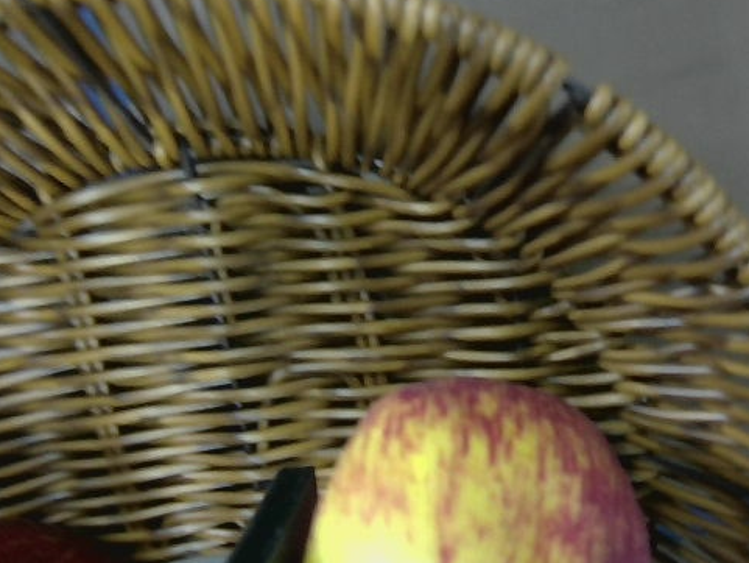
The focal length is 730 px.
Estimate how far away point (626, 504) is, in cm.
13.7
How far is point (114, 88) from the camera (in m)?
0.145
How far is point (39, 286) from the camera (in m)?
0.164
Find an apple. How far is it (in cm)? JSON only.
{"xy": [478, 504], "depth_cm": 12.1}
